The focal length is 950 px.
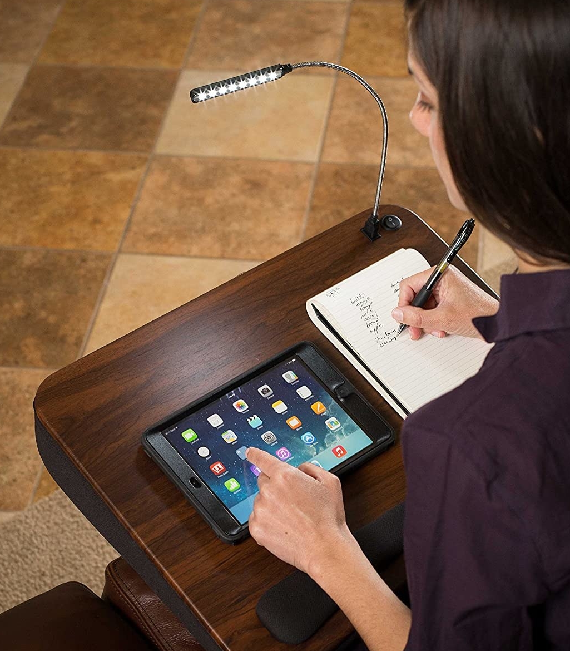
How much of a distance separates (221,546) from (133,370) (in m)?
0.28

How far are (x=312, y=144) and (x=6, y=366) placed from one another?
109 cm

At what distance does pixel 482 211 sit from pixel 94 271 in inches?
68.7

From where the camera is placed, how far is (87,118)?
2871 millimetres

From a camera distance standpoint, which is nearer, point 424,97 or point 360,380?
point 424,97

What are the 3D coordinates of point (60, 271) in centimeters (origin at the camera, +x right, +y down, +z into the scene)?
(-59, -14, 248)

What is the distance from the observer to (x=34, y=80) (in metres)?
2.98

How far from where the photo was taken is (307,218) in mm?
2579

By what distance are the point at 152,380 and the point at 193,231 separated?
1.38 meters

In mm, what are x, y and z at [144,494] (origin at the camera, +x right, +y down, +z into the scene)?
(-164, 197, 1117)

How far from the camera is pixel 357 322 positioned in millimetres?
1272

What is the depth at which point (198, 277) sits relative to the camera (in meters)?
2.46

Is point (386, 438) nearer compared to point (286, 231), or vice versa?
point (386, 438)

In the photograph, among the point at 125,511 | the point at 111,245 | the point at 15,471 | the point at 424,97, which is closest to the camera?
the point at 424,97

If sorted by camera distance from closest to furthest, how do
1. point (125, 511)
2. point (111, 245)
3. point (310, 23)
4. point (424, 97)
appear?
point (424, 97) → point (125, 511) → point (111, 245) → point (310, 23)

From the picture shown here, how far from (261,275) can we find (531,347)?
559mm

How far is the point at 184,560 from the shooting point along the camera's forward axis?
1.06 metres

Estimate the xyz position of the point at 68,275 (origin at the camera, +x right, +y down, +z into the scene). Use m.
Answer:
(-0.56, -0.13, 2.47)

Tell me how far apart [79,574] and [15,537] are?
0.53ft

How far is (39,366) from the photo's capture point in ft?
7.47

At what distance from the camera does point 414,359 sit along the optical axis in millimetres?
1241

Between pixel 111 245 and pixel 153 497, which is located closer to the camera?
pixel 153 497

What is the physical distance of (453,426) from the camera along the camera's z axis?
840 millimetres
